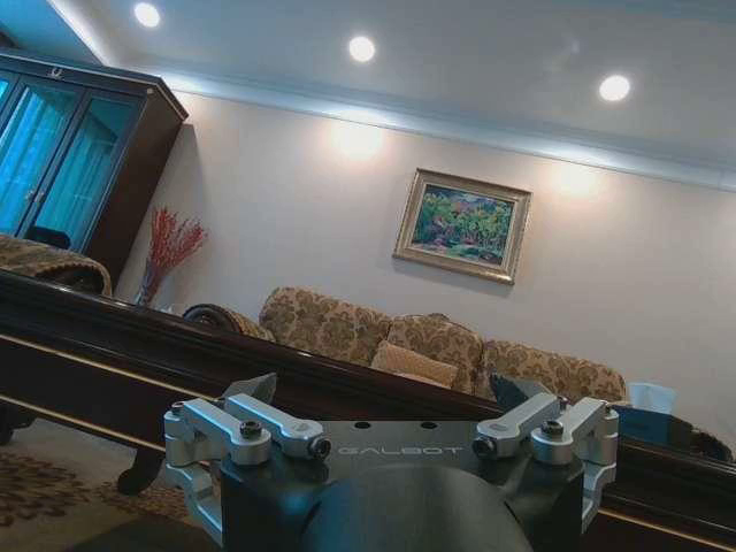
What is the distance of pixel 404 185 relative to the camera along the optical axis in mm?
3130

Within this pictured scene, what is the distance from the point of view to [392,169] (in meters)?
3.172

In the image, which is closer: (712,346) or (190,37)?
(712,346)

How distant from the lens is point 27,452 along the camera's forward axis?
1460 millimetres

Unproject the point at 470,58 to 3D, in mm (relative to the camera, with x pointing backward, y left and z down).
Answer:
(-2758, -664, -1367)

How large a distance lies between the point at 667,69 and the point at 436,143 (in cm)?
138.9

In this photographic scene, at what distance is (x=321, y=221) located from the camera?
3105 millimetres

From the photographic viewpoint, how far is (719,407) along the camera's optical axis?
2.570 m

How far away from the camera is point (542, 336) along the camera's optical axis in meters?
2.771

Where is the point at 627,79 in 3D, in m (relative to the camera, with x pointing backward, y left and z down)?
(-2.595, -1.537, -1.164)

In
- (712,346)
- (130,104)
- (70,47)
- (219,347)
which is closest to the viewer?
(219,347)

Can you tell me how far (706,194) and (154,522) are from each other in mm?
3535

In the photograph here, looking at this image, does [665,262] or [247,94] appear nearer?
[665,262]

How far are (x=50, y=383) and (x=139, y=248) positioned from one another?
2692 mm

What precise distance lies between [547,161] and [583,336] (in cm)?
121.9

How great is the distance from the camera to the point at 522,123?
3.158 metres

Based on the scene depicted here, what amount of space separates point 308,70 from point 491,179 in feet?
5.023

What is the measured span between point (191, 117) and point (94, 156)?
0.783m

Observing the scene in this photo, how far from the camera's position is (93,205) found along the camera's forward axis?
2.834 metres

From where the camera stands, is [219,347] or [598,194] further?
[598,194]

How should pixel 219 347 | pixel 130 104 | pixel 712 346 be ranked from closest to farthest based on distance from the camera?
pixel 219 347, pixel 712 346, pixel 130 104

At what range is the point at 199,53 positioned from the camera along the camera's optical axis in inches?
133.18

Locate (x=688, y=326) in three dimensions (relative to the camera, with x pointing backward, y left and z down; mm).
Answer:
(-2714, -1977, 282)
